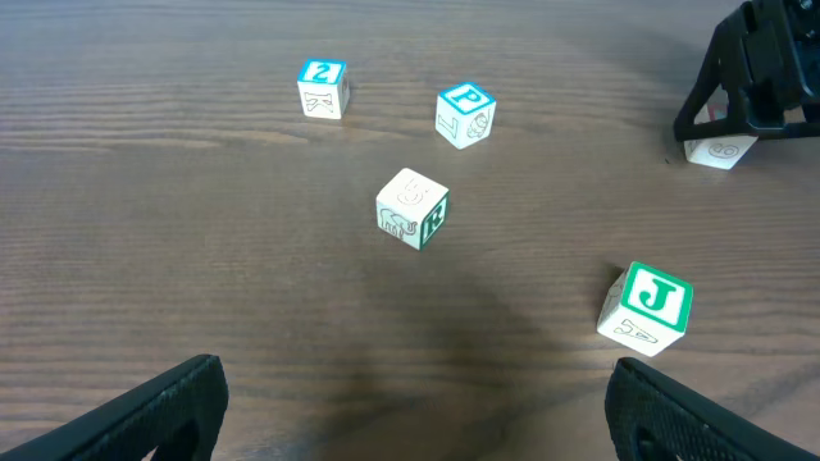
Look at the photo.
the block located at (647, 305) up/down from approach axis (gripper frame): Down by 0.044 metres.
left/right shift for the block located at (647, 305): Right by 0.110 metres.
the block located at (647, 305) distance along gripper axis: 0.088 metres.
